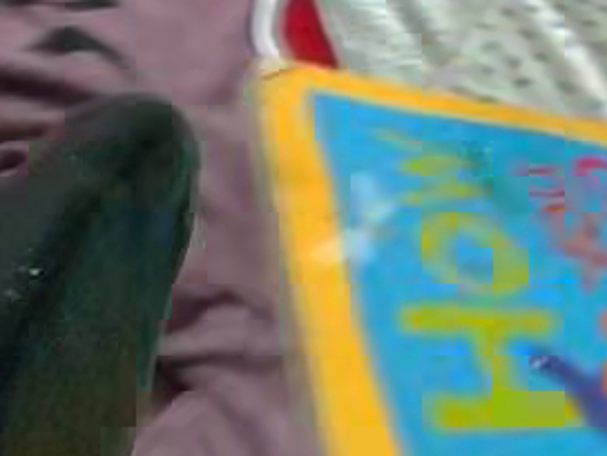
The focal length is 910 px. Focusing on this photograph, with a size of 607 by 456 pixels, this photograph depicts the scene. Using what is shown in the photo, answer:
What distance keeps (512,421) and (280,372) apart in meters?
0.053

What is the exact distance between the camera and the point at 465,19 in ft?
1.273

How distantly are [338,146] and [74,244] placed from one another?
0.195 meters

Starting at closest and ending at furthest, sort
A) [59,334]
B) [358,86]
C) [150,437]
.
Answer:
[59,334], [150,437], [358,86]

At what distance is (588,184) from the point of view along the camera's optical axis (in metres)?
0.295

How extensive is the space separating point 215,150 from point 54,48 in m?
0.081

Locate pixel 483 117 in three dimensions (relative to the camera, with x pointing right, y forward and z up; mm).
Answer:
(62, 305, 38)

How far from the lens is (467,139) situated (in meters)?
0.291

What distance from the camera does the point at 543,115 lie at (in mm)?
320

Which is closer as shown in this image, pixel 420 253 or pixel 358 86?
pixel 420 253

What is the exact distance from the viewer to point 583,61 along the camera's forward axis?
375 millimetres

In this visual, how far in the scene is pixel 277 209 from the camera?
0.236m

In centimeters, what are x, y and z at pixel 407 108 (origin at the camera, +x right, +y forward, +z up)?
(3.4, 29.3, 3.9)

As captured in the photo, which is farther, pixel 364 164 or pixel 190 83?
pixel 190 83

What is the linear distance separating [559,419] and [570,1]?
0.254 m

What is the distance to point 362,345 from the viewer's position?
8.23 inches

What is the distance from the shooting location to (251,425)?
202 millimetres

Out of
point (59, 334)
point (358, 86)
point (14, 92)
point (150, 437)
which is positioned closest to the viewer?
point (59, 334)

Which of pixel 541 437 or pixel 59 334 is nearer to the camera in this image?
pixel 59 334

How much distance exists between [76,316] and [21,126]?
172 mm

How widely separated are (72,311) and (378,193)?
0.186 metres

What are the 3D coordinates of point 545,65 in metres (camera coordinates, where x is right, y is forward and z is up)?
(0.102, 0.370, 0.068)

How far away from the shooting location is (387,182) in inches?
10.22
